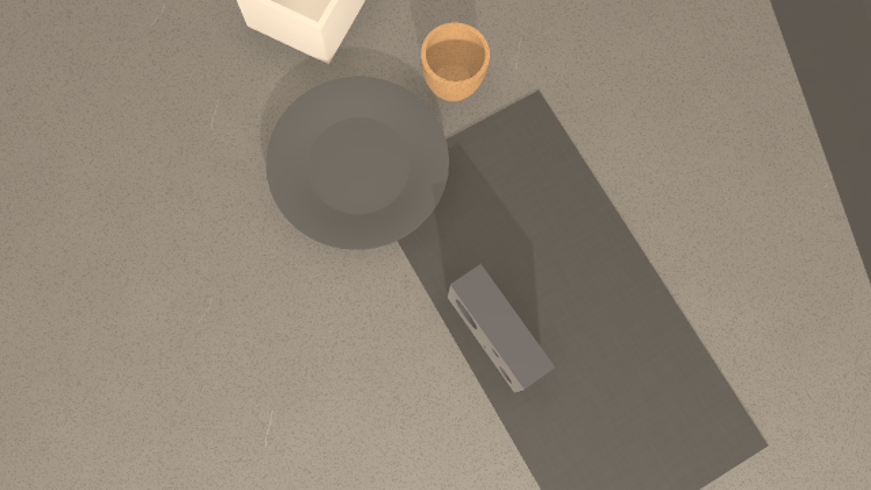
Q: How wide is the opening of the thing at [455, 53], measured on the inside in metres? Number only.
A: 0.059
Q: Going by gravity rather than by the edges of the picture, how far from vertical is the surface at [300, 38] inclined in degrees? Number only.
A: 0
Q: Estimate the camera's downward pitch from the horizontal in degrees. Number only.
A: 77
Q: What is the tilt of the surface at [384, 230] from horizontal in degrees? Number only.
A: 18
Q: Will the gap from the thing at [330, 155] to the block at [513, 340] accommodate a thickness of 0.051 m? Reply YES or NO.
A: YES
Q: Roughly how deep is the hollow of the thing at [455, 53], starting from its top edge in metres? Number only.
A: 0.061
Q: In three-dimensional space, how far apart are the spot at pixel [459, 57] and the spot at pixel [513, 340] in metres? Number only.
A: 0.314
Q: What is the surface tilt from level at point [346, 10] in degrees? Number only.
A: 90
